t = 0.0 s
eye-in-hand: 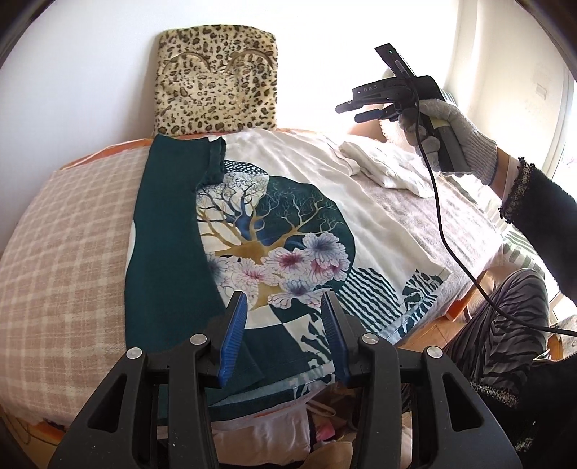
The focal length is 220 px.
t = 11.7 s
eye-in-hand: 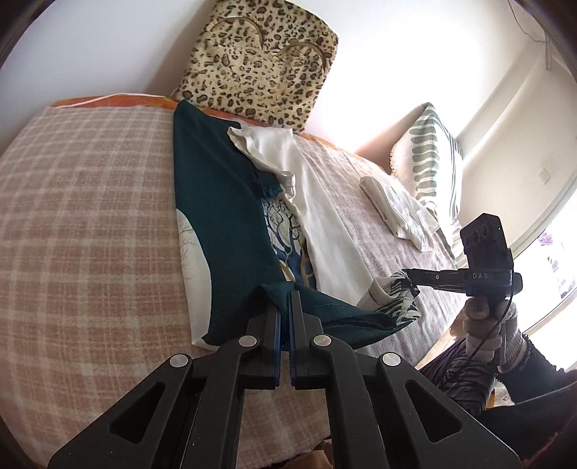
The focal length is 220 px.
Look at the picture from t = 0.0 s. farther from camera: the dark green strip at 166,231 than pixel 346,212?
no
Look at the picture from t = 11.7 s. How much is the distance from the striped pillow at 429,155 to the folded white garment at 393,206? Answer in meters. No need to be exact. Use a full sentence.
The distance of the striped pillow at 429,155 from the folded white garment at 393,206 is about 0.55 m.
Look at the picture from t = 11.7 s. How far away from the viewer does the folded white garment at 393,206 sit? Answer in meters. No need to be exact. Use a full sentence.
From where the picture was taken, the folded white garment at 393,206 is about 0.48 m away.
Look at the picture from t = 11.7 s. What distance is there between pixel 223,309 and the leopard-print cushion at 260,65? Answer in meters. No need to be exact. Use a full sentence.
The direct distance between pixel 223,309 and the leopard-print cushion at 260,65 works out to 0.55 m.
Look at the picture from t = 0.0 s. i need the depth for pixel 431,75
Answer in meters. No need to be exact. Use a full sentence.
By my estimate, pixel 431,75 is 0.76 m from the camera.
